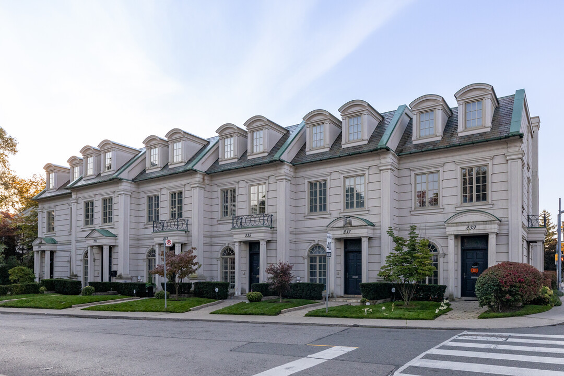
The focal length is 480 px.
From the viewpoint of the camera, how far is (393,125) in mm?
24922

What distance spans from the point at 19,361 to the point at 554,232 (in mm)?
65717

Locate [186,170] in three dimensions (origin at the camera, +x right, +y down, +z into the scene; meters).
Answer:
(-5.92, -1.08, 29.72)

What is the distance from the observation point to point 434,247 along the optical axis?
77.0 feet

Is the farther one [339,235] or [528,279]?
[339,235]

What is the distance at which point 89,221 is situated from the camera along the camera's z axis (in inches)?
1411

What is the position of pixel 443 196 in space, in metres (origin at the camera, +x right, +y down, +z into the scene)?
(7.84, 0.42, 23.44)

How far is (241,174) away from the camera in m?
29.3

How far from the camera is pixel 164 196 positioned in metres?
31.8

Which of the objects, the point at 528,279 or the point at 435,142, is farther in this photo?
the point at 435,142

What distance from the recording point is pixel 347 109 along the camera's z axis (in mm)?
26328

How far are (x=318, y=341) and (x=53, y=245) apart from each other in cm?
3220

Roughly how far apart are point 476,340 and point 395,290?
36.0 ft

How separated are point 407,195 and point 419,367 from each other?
16.4 metres

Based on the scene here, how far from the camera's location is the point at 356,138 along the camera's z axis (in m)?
26.1

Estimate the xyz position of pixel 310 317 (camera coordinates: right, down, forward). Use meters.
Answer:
(1.13, 5.05, 18.80)

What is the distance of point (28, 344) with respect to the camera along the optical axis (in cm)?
1292

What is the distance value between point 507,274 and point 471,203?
611 cm

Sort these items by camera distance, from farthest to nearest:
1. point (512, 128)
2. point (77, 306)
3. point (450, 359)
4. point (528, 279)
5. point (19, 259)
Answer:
point (19, 259)
point (77, 306)
point (512, 128)
point (528, 279)
point (450, 359)

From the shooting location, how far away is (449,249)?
2248cm

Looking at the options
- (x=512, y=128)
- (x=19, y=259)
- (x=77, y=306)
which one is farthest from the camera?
(x=19, y=259)

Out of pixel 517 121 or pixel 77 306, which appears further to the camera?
pixel 77 306

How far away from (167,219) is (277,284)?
37.7ft
